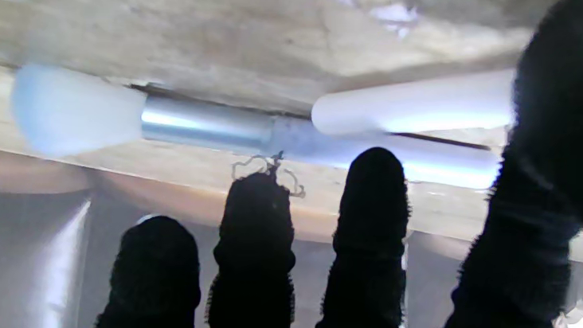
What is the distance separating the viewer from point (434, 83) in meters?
0.100

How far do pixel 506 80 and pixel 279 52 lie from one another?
49mm

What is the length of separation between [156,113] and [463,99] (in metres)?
0.090

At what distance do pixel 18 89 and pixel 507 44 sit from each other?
5.00 inches

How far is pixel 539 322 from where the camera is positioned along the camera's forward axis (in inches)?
3.54

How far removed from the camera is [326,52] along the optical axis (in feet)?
0.323

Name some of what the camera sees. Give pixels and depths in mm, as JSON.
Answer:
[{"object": "white-handled brush", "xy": [413, 112], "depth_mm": 104}, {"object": "blue-tipped silver-ferrule brush", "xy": [151, 123], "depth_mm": 138}]

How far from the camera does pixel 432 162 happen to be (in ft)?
0.476

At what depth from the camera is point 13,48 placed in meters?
0.125

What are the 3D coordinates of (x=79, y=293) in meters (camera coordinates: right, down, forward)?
(-0.174, 0.107, 0.361)

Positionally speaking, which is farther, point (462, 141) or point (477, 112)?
point (462, 141)

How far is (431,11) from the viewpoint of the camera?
0.251 feet

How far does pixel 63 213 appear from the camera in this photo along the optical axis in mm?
369

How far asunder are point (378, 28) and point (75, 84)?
91 millimetres

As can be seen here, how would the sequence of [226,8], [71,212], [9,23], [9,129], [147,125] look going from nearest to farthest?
[226,8]
[9,23]
[147,125]
[9,129]
[71,212]

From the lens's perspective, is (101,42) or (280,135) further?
(280,135)

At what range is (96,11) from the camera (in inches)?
3.79

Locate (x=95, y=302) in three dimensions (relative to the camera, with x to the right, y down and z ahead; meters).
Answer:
(-0.164, 0.117, 0.366)
